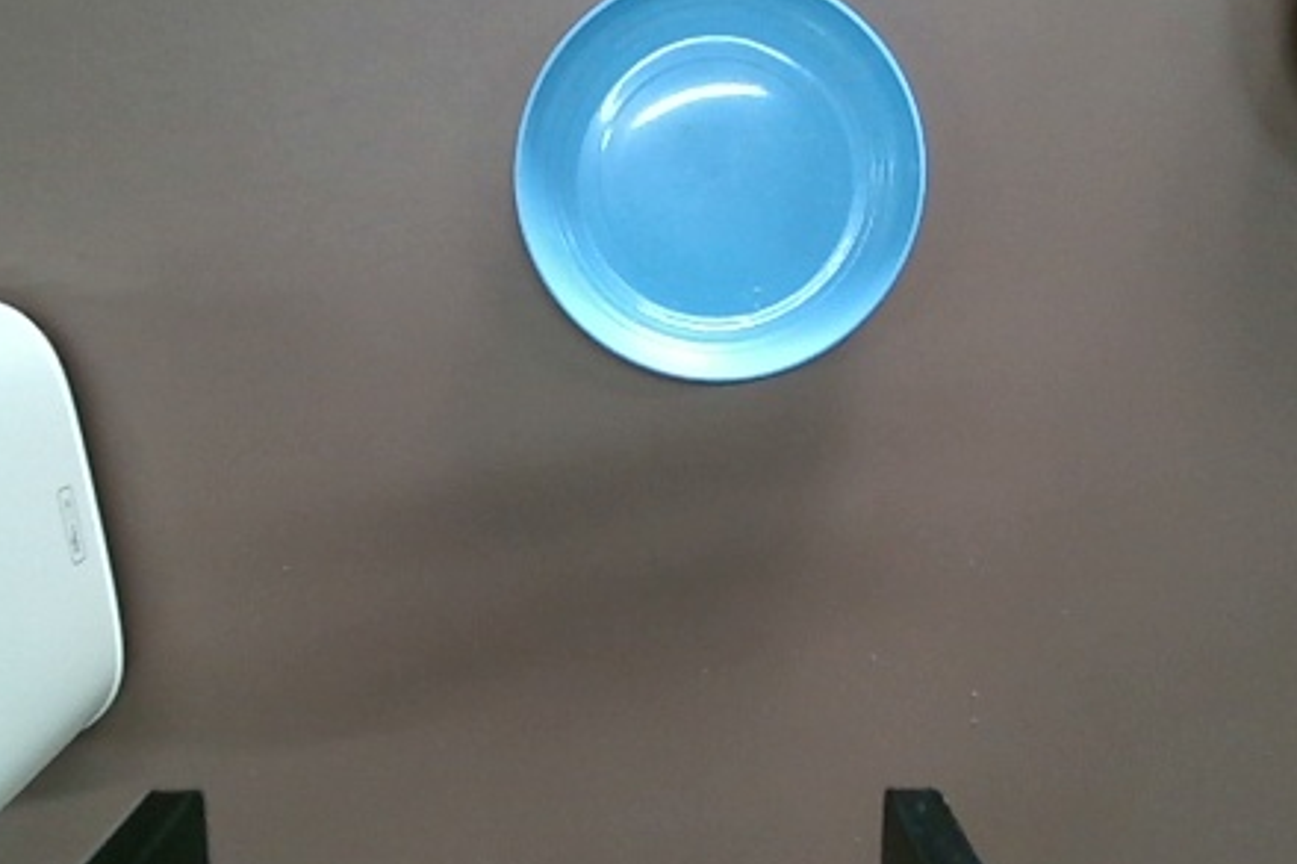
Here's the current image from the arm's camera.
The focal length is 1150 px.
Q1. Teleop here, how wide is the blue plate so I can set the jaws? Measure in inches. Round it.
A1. About 8 inches

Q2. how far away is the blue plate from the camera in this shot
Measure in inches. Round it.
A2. About 22 inches

